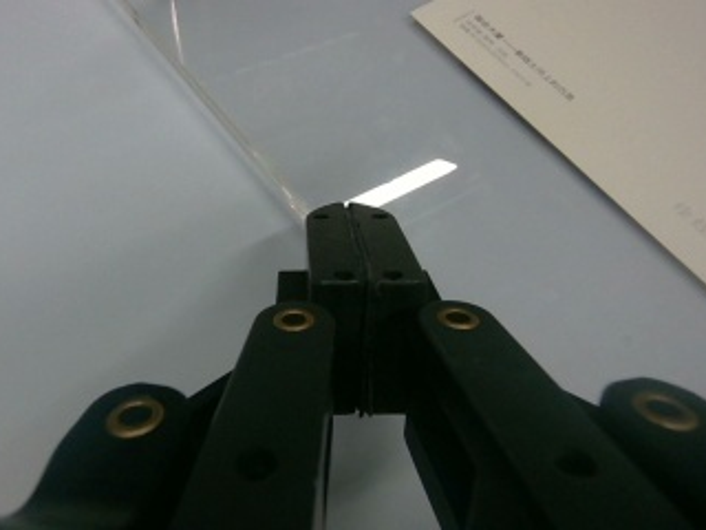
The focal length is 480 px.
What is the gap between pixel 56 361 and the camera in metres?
0.137

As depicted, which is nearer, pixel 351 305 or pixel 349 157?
pixel 351 305

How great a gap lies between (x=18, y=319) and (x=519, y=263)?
0.164 meters

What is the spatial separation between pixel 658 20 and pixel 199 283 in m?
0.217

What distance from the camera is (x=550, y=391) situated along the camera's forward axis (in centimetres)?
6.6

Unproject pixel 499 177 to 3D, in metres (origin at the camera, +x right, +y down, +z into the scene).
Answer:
(0.053, -0.032, 0.179)

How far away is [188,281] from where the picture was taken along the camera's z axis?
0.153 metres

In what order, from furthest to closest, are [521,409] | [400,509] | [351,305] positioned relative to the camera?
[400,509], [351,305], [521,409]

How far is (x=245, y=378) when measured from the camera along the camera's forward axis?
6.5 cm

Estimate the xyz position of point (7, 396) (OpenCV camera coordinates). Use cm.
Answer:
(-10.1, 3.8, 13.1)

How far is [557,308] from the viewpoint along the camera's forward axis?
16.5 cm

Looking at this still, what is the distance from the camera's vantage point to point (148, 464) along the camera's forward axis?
5.3cm

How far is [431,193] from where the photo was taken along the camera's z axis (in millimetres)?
174

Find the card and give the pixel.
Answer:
[643, 122]

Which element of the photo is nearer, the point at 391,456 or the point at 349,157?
the point at 391,456

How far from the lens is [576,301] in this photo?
0.547ft

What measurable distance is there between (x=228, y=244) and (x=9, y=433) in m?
0.084

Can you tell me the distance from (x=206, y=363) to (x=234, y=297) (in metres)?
0.024
